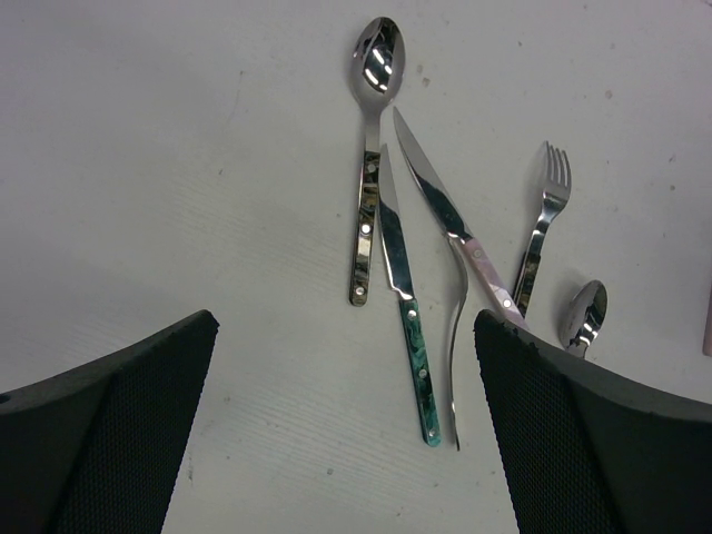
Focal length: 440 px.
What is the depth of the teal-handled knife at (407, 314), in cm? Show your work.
Real span ~ 21.5 cm
Edge pixels: (379, 171), (433, 446)
Apparent span = sqrt((433 - 379)**2 + (446 - 171)**2) = 280 px
Distance = focal length * real span / apparent span = 440 * 21.5 / 280 = 33.8 cm
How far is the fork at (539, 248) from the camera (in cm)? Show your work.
Real span ~ 14.5 cm
Edge pixels: (526, 314), (561, 150)
Apparent span = sqrt((561 - 526)**2 + (314 - 150)**2) = 168 px
Distance = focal length * real span / apparent span = 440 * 14.5 / 168 = 38.0 cm
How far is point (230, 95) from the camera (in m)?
0.31
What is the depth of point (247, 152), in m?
0.31
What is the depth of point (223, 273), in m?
0.30
